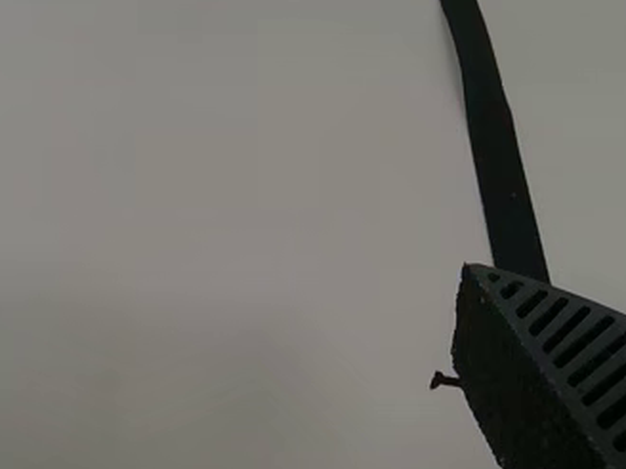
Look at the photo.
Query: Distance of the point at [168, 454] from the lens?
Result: About 280 millimetres.
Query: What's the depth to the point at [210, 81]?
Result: About 431 millimetres.
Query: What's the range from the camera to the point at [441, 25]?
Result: About 476 millimetres.
